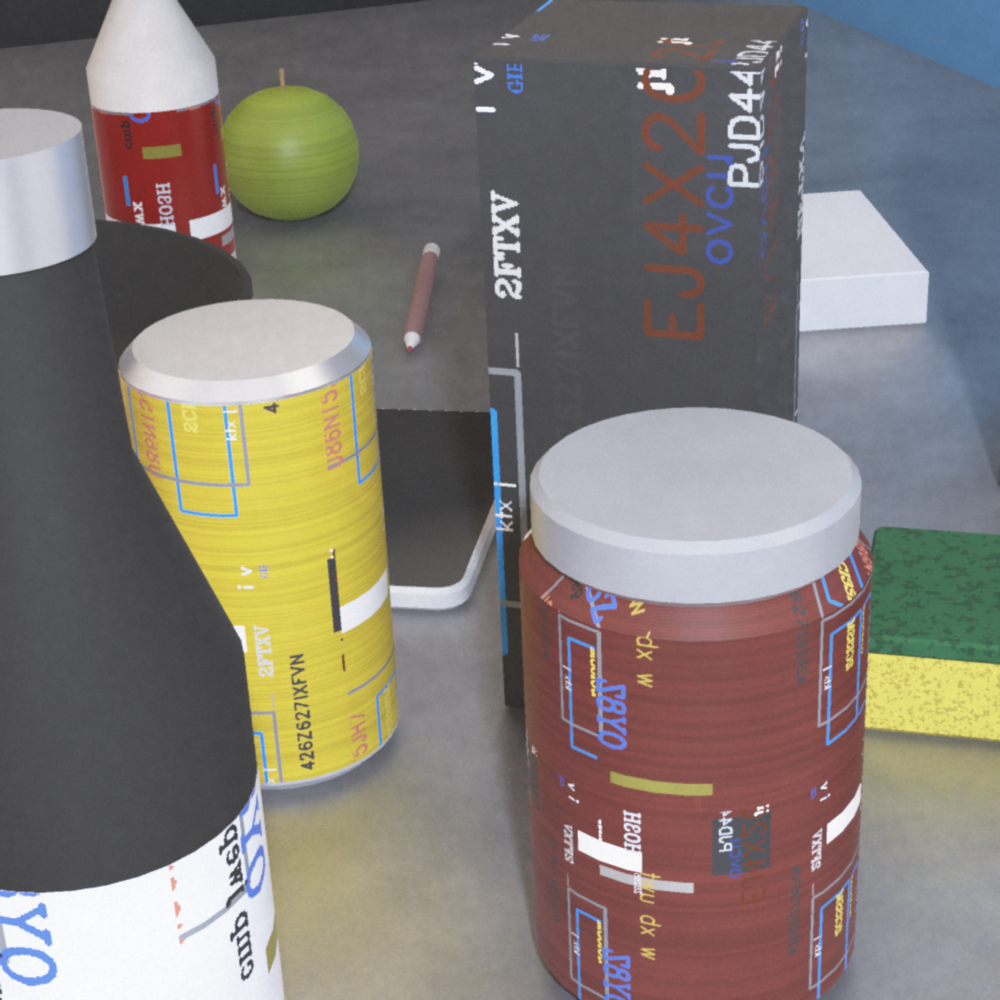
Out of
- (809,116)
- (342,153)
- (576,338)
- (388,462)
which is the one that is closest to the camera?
(576,338)

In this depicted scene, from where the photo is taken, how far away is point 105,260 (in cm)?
85.9

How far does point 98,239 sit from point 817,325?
0.314 meters

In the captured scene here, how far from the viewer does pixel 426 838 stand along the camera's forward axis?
51.9 cm

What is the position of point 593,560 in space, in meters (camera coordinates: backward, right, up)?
(-0.400, 0.019, -0.012)

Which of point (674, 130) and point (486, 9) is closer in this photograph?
point (674, 130)

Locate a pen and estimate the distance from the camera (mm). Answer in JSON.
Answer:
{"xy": [421, 296], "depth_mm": 869}

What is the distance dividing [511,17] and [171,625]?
3.745ft

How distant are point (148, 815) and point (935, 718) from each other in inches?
11.52

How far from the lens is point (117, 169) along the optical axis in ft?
2.864

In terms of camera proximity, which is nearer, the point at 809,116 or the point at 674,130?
the point at 674,130

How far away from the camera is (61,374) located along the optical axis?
0.297 m

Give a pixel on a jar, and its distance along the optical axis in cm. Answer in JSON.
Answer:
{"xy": [695, 706], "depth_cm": 40.2}

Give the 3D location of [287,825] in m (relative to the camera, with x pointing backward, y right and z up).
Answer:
(-0.527, -0.057, -0.087)

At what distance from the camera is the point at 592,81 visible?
0.485 meters

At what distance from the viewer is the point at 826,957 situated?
1.461 ft

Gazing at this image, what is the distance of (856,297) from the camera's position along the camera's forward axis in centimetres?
82.6

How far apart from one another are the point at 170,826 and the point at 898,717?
285mm

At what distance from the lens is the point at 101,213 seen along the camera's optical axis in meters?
1.023
